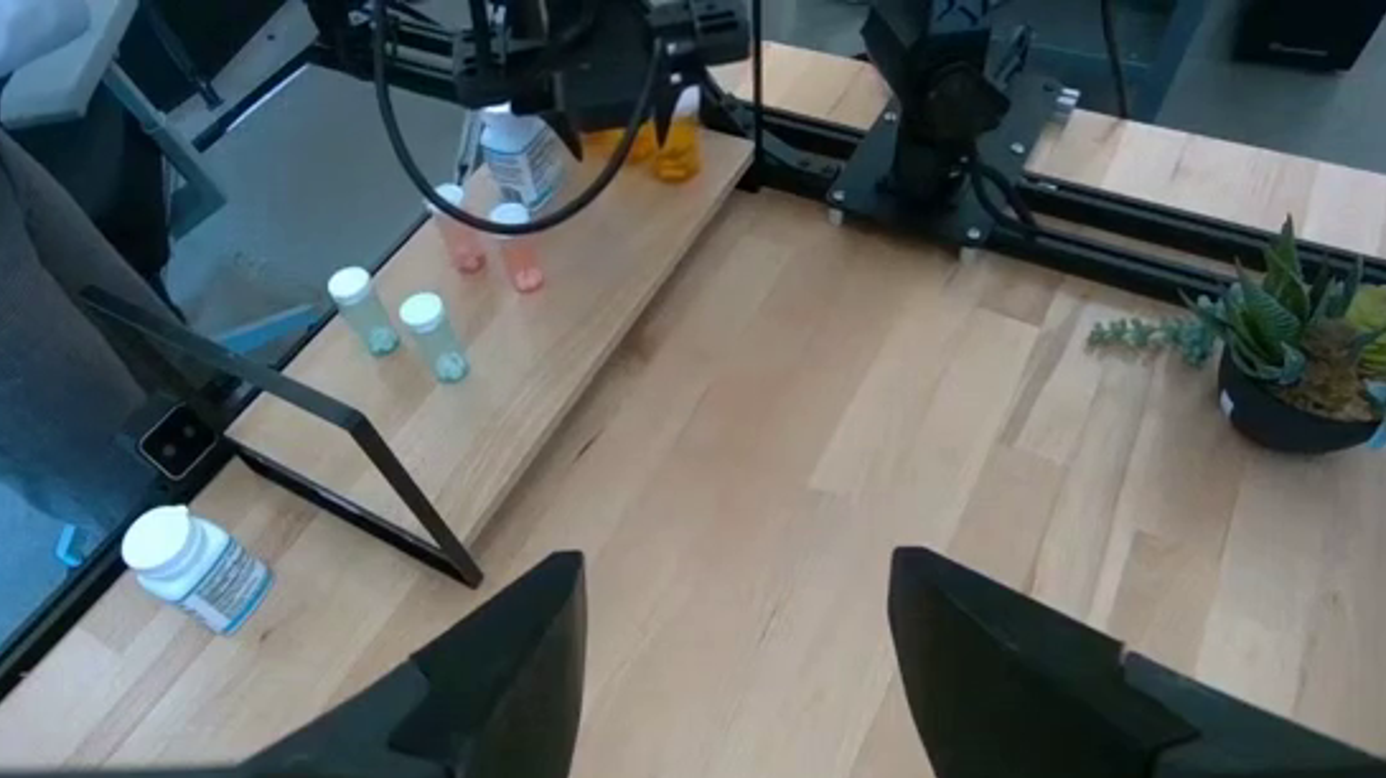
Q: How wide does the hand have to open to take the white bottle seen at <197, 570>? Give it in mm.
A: 47mm
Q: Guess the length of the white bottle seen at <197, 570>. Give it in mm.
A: 86mm
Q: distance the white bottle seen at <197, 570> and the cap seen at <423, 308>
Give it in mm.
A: 200mm
